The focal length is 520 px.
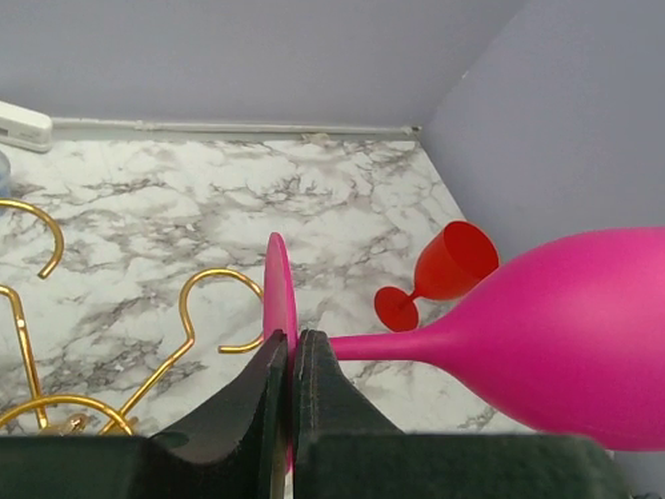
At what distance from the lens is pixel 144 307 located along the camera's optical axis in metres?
0.568

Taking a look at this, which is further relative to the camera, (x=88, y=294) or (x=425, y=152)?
(x=425, y=152)

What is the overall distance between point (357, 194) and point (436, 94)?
28.3 centimetres

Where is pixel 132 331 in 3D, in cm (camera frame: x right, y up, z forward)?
(-21.3, -8.7, 54.6)

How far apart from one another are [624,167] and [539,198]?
141mm

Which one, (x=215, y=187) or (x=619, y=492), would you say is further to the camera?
(x=215, y=187)

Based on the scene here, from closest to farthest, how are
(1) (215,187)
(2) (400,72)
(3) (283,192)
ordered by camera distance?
(1) (215,187) < (3) (283,192) < (2) (400,72)

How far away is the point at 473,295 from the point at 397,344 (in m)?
0.031

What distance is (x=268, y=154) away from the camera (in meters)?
0.799

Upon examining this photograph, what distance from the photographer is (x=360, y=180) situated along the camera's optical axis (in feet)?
2.847

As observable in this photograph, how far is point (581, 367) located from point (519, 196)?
80.4cm

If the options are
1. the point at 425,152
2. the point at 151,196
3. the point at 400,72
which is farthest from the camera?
the point at 425,152

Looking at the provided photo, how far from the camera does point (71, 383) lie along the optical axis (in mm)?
489

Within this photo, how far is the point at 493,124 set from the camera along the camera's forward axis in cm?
93.5

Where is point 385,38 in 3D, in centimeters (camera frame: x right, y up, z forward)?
(7.9, 31.6, 79.8)

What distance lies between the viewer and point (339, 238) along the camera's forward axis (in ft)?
2.525

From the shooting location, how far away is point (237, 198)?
0.721 meters

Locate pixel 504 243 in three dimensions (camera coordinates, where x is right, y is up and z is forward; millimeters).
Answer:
(306, 10, 938)

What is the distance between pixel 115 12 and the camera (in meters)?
0.579

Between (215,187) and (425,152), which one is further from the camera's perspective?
(425,152)

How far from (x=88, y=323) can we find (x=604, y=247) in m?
0.502

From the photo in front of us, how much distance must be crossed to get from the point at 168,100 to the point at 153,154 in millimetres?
80

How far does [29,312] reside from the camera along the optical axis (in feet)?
1.663
